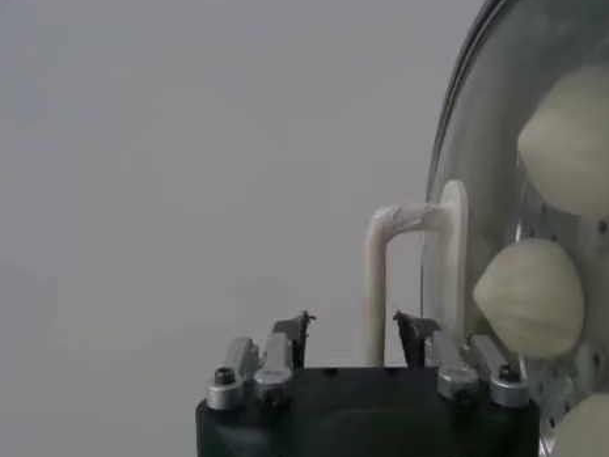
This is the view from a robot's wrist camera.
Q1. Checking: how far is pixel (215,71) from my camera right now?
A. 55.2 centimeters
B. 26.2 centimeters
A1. A.

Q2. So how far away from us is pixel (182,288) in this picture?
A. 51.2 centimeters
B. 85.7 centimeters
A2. A.

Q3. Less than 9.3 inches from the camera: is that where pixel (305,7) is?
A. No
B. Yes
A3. A.

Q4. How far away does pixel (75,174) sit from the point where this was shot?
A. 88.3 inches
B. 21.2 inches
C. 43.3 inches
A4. B.

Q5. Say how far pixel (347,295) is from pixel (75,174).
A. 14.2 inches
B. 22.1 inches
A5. A.

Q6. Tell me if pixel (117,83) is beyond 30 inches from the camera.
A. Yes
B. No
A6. B.

